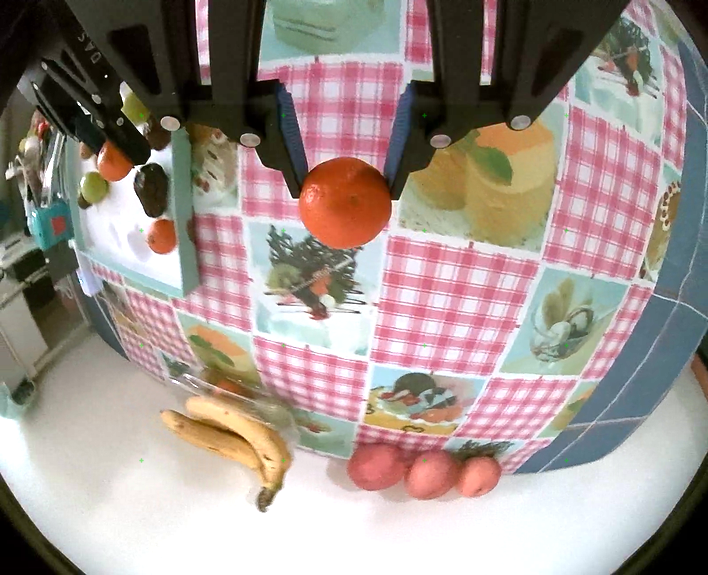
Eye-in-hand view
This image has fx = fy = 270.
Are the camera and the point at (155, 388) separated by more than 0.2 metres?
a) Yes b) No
a
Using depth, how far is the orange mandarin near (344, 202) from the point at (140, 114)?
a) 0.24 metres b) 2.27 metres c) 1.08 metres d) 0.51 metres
a
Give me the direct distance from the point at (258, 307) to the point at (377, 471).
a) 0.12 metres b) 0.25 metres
b
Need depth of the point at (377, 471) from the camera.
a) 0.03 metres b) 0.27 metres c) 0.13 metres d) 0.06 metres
b
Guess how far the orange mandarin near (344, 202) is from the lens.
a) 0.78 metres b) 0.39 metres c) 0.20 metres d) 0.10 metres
d
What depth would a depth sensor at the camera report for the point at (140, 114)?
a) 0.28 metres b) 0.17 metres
b
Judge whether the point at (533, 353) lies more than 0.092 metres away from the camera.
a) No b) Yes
b
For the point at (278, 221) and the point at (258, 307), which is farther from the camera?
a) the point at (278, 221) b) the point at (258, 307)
b
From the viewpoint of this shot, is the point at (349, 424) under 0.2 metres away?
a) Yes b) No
b
